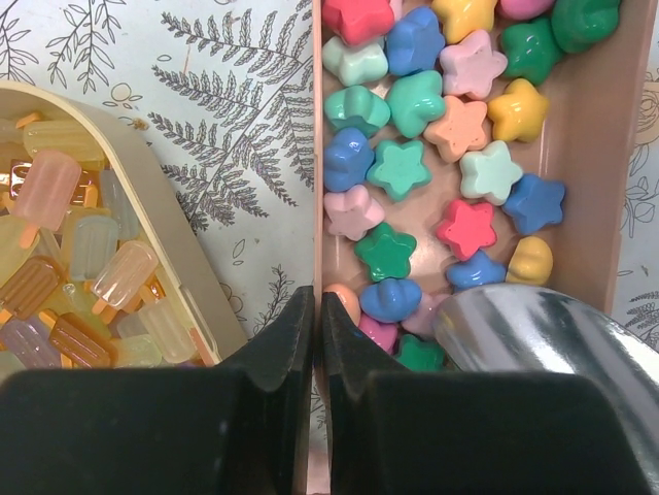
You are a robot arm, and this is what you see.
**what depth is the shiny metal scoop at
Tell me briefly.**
Close to 4.8 inches.

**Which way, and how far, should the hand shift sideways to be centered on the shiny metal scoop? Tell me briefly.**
Roughly 2.2 inches to the right.

